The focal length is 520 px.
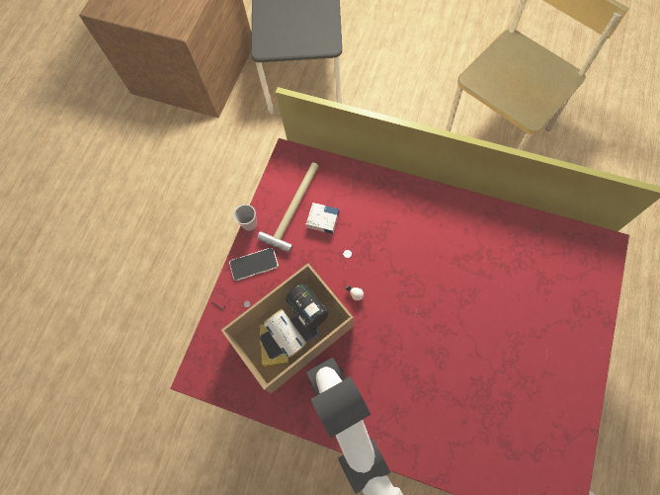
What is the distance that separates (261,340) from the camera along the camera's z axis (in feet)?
4.843

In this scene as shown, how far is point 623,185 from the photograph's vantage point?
1.472 m

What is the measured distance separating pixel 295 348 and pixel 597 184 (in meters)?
0.983

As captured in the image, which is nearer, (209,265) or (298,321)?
(298,321)

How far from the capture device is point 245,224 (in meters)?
1.581

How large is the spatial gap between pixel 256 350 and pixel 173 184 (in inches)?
60.75

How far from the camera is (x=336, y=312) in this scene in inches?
60.85

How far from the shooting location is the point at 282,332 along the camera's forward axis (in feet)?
4.702

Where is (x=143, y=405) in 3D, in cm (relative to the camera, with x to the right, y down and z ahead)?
(-84.9, 72.0, 240.5)

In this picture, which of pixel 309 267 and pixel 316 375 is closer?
pixel 316 375

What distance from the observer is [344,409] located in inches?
35.30

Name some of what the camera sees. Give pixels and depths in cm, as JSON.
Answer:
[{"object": "phone", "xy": [253, 264], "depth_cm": 160.5}, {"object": "can", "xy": [285, 333], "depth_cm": 143.3}, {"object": "box", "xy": [322, 218], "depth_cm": 162.0}]

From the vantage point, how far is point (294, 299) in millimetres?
1433

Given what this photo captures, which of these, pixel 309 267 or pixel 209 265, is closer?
pixel 309 267

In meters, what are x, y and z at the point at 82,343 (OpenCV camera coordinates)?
(-1.183, 0.459, 2.517)

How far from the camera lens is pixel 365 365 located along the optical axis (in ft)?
4.900

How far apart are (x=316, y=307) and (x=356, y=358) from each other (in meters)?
0.207

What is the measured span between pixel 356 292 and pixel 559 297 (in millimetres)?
594
